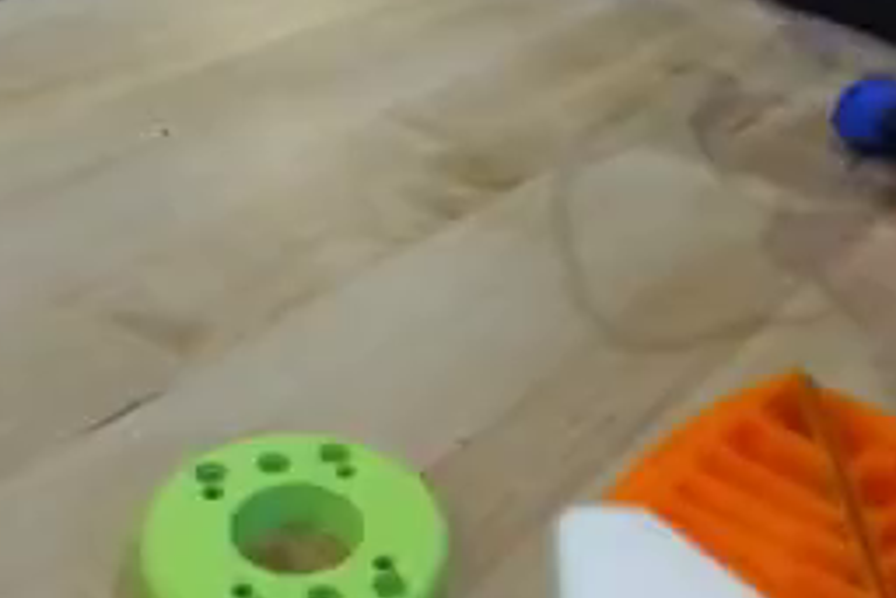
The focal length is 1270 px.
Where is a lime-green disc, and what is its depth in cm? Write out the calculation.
Position in the image: (288, 557)
Edge pixels: (138, 561), (446, 561)
Apparent size = 446 - 138 = 308 px
True size ≈ 8.6 cm
Depth = focal length · true size / apparent size = 1270 · 8.6 / 308 = 35.5 cm
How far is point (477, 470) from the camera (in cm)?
43.0
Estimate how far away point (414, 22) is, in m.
0.736
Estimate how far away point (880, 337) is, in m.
0.525
